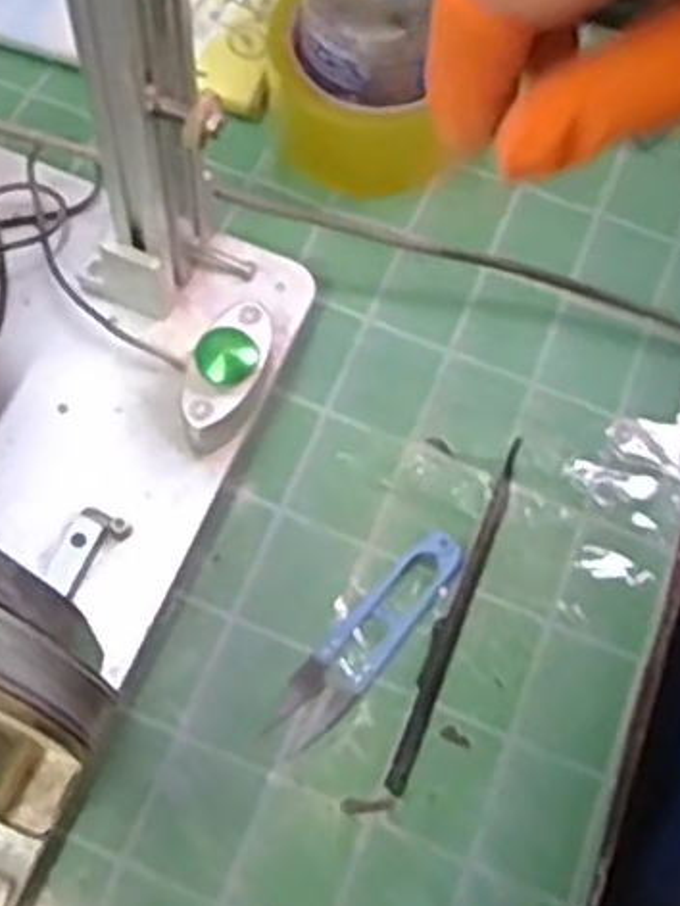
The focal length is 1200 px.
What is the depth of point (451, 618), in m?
0.469
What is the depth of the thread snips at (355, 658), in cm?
46.3
